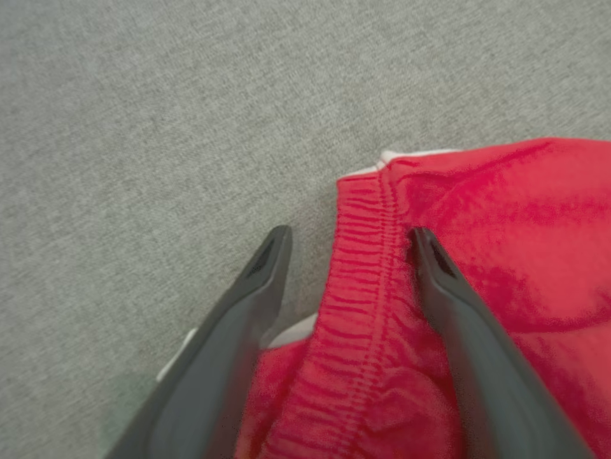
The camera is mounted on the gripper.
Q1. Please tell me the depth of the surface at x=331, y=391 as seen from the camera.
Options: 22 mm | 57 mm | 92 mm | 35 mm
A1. 92 mm

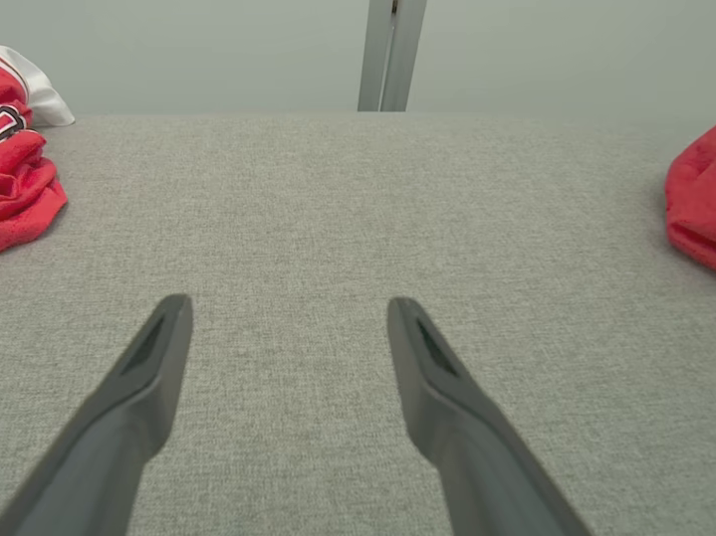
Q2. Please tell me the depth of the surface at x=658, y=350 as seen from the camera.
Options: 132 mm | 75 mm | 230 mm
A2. 230 mm

